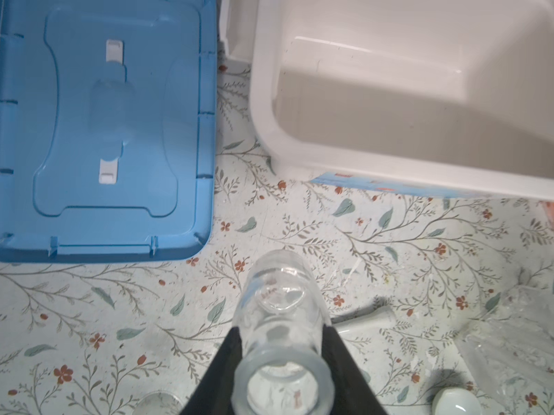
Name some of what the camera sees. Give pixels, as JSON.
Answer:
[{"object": "small clear glass bottle", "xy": [279, 286]}]

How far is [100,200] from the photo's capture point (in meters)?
0.28

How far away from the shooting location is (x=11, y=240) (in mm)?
260

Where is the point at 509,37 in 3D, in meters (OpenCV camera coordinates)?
(0.281, -0.193, 0.277)

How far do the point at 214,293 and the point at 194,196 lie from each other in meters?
0.11

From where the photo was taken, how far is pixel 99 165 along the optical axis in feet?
0.92

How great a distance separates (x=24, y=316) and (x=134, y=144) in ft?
0.71

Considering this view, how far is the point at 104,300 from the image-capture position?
27.5cm

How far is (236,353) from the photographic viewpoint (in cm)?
7.9

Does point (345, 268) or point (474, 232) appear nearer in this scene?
point (345, 268)

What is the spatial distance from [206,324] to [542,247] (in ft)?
1.62

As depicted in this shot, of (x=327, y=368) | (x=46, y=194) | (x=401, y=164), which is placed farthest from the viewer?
(x=46, y=194)

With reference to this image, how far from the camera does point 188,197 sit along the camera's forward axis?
11.29 inches

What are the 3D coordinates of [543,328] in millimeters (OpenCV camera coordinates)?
(387, 164, 330)

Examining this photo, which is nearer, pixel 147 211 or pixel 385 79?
pixel 147 211

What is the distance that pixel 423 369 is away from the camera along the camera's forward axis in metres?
0.31

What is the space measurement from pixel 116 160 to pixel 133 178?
0.03 meters

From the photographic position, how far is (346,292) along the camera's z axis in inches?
12.05
